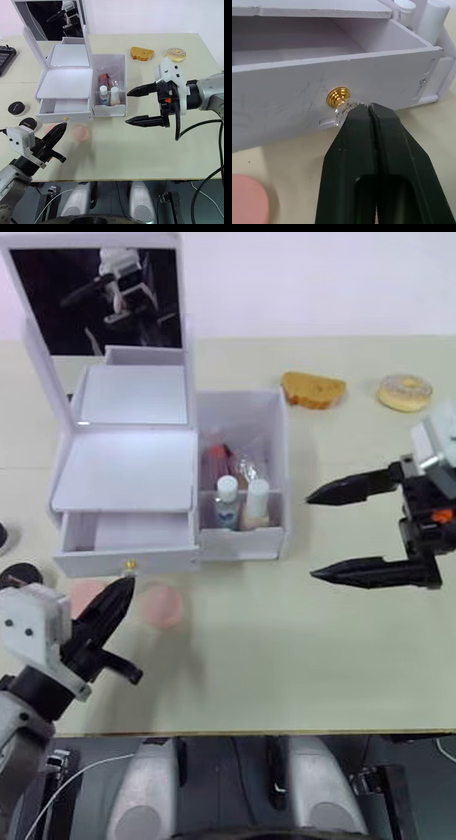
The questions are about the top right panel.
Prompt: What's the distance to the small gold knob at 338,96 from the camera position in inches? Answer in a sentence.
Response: It's about 4.4 inches away.

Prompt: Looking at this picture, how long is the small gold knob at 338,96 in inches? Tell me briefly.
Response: around 0.5 inches

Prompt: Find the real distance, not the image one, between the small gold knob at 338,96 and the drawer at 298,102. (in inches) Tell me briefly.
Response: Somewhere around 0.8 inches.

